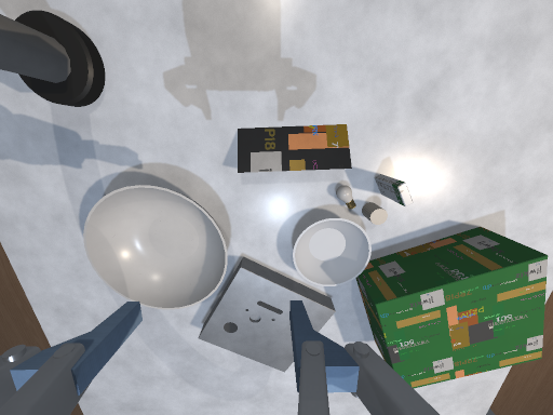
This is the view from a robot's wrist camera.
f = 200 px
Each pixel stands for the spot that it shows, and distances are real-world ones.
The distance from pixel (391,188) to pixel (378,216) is 4.4 centimeters.
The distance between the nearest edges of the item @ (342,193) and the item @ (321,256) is 1.8 centimeters.
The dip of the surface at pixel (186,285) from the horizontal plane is 48°.
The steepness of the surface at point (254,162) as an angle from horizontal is 31°.
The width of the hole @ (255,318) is 1.9 centimeters.
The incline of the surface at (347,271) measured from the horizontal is 50°.
